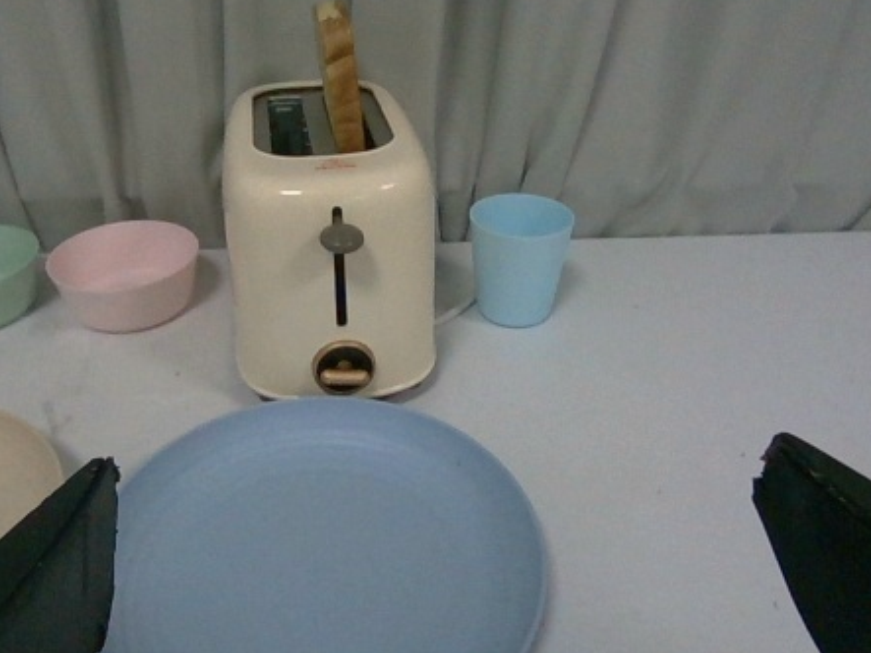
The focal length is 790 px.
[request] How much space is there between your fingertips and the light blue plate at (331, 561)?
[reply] ~33.6 cm
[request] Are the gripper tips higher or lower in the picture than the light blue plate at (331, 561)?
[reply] higher
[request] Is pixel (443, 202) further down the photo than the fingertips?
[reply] no
